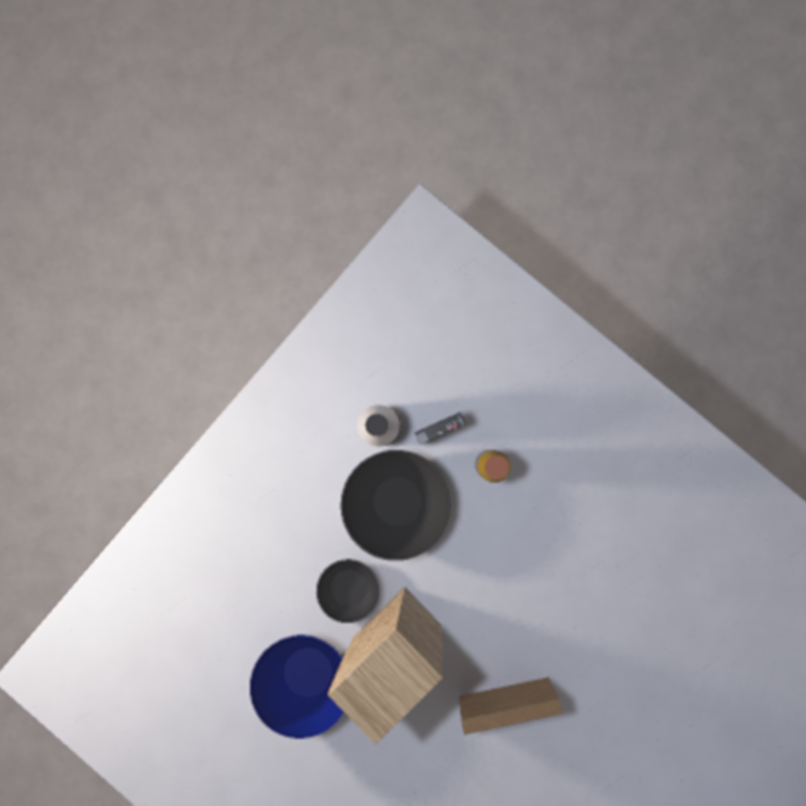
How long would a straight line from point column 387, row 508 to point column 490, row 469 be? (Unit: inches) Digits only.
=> 7.9
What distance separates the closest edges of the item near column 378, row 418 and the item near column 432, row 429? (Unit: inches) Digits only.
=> 0.8
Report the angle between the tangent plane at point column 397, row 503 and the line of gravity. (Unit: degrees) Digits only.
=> 90
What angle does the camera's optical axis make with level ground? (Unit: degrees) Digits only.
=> 86
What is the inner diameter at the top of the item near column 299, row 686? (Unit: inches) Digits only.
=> 5.2
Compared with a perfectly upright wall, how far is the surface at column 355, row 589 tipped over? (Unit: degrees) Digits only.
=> 90
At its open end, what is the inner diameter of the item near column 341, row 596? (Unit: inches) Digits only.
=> 3.3
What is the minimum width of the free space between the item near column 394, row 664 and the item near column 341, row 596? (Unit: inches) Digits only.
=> 0.3
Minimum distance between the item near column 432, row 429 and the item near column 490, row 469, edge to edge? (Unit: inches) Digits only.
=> 1.8
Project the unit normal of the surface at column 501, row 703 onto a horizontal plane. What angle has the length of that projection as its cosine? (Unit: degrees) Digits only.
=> 1
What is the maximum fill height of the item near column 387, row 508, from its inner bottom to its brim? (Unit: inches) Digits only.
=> 2.4
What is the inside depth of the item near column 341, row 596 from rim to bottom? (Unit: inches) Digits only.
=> 0.9
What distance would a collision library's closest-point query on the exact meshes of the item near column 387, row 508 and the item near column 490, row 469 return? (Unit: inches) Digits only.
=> 1.8
